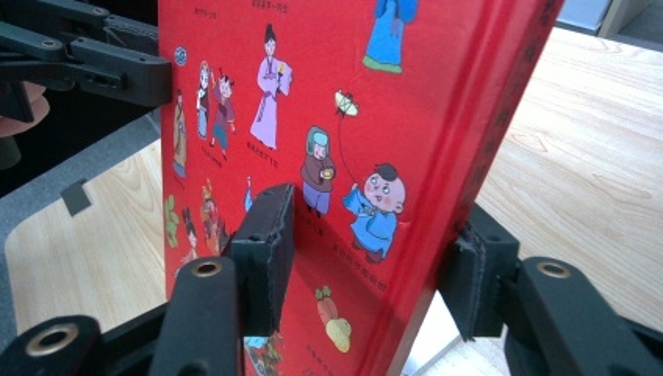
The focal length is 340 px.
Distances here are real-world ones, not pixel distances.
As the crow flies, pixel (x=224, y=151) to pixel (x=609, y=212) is 0.266 m.
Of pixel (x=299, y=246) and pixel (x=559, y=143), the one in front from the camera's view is pixel (x=299, y=246).
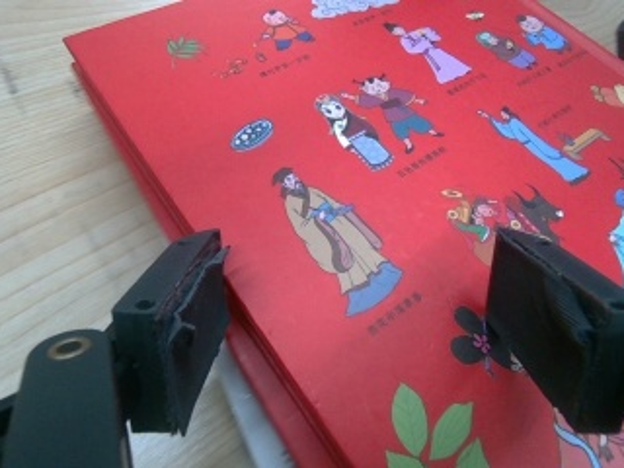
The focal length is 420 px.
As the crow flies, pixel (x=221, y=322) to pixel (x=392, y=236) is 0.044 m.
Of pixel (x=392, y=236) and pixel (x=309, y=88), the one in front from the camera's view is pixel (x=392, y=236).
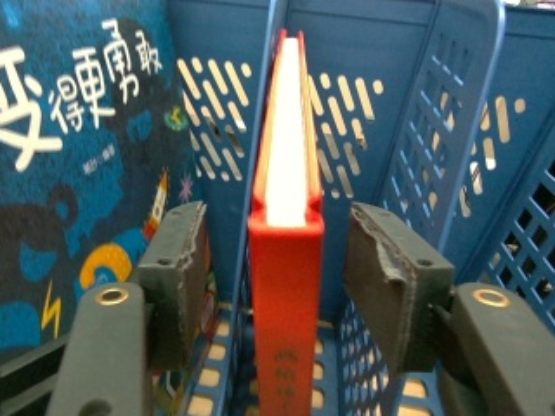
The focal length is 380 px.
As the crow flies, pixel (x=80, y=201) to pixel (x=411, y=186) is 0.161 m.
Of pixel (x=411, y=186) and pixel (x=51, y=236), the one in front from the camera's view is pixel (x=51, y=236).
